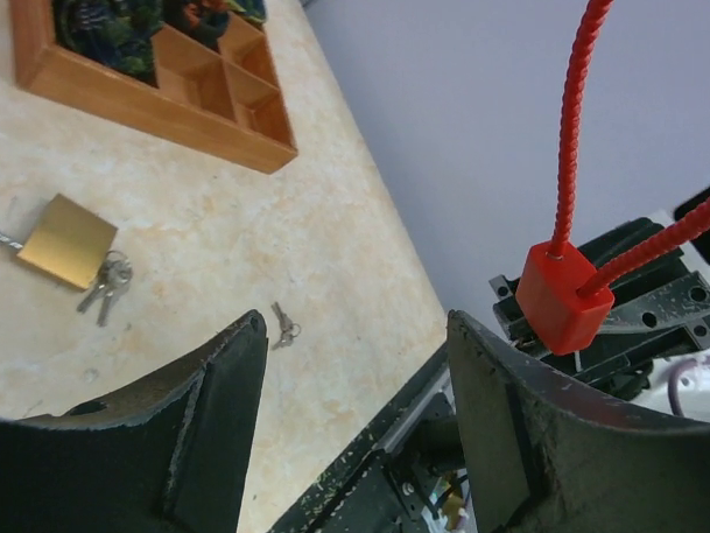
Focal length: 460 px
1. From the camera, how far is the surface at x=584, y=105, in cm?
about 68.3 cm
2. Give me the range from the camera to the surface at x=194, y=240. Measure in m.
about 0.406 m
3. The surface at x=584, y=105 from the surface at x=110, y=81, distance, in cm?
about 64.2 cm
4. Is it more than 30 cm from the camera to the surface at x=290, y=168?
yes
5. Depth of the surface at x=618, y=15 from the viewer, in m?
about 0.647 m
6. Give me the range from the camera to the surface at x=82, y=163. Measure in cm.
about 34.5 cm
